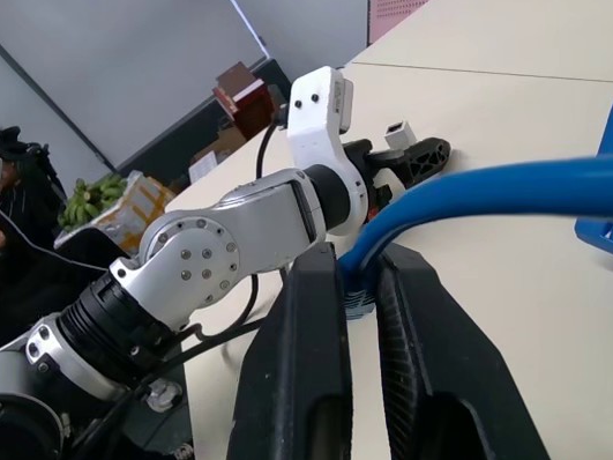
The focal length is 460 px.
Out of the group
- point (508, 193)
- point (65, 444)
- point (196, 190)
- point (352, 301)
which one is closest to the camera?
point (508, 193)

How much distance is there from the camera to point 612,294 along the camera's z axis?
0.22 meters

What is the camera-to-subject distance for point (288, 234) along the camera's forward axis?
0.29m

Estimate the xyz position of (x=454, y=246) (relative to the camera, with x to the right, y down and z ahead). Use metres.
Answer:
(0.098, 0.011, 0.301)

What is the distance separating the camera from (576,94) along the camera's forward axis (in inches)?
13.55

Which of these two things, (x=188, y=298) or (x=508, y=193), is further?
(x=188, y=298)

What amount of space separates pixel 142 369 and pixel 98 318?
40 mm

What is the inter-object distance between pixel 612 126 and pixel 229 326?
286 mm

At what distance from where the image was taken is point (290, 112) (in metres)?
0.33

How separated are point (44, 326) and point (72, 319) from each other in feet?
0.05

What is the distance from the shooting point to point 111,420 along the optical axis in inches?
10.58

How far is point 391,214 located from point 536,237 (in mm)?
231

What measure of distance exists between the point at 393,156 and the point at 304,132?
0.07 m

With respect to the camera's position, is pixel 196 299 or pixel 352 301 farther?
pixel 196 299

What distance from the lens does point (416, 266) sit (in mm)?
82

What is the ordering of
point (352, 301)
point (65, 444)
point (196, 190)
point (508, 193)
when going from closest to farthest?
1. point (508, 193)
2. point (352, 301)
3. point (65, 444)
4. point (196, 190)

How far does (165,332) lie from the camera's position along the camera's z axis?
0.878 feet

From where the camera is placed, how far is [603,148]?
7.82 inches

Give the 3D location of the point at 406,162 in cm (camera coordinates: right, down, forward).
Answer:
(7.6, -5.1, 34.2)

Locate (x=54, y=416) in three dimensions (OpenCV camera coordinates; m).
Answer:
(-0.134, 0.100, 0.244)

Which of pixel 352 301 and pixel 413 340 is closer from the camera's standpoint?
pixel 413 340

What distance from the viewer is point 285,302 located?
74 millimetres
